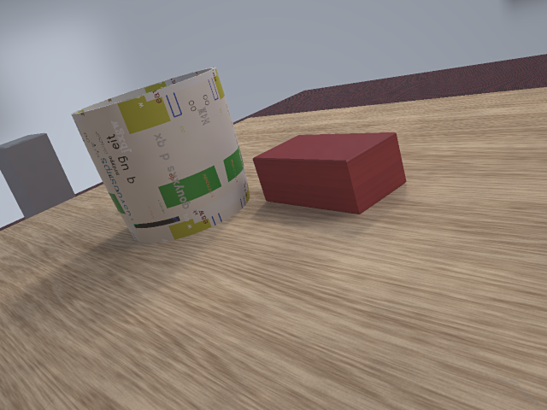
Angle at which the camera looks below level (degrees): 20
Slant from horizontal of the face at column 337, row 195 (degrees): 90
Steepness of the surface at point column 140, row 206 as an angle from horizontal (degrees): 86
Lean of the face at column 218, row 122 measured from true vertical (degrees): 2
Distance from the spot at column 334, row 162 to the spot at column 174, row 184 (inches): 4.3
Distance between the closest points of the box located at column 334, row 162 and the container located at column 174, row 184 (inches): 0.6
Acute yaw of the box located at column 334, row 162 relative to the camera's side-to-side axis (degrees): 50
